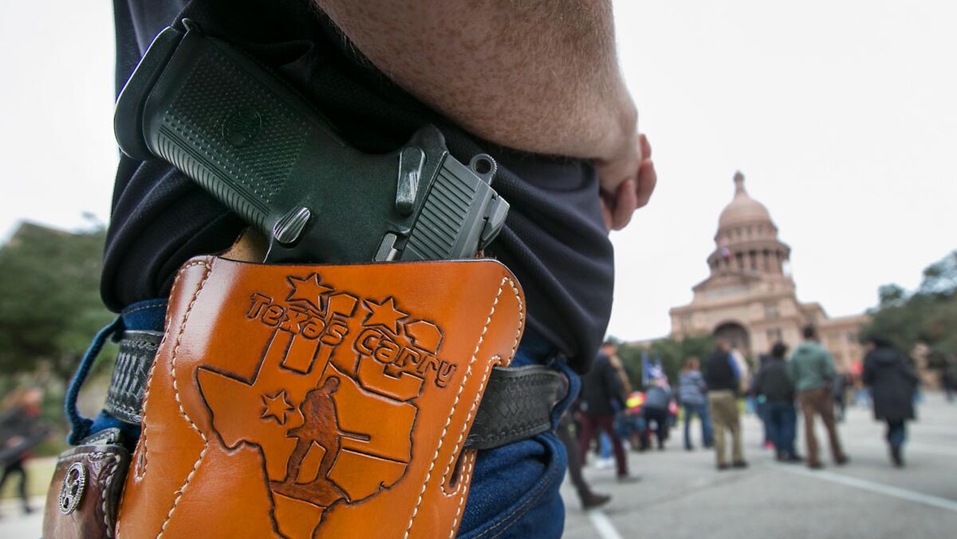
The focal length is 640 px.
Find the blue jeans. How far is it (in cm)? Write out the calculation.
Location: (494, 481)
Opposite edges: (80, 362), (563, 477)
Size in the image = √((563 - 80)² + (477 - 362)²) = 497 px
True size ≈ 21.8 cm
Distance from the camera = focal length · true size / size in the image = 640 · 21.8 / 497 = 28.1 cm
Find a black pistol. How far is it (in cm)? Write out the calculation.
Location: (301, 162)
Opposite edges: (125, 85), (487, 243)
Size in the image = √((487 - 125)² + (243 - 85)²) = 395 px
True size ≈ 16.0 cm
Distance from the camera = focal length · true size / size in the image = 640 · 16.0 / 395 = 25.9 cm
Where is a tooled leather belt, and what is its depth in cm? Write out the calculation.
Location: (491, 426)
Opposite edges: (116, 372), (552, 406)
Size in the image = √((552 - 116)² + (406 - 372)²) = 437 px
True size ≈ 18.4 cm
Distance from the camera = focal length · true size / size in the image = 640 · 18.4 / 437 = 26.9 cm
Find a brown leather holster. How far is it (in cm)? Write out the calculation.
Location: (319, 398)
Opposite edges: (129, 467), (522, 323)
Size in the image = √((522 - 129)² + (467 - 323)²) = 419 px
True size ≈ 15.0 cm
Distance from the camera = focal length · true size / size in the image = 640 · 15.0 / 419 = 22.9 cm
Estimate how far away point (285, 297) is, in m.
0.235
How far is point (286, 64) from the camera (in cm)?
27.0
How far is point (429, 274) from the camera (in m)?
0.242
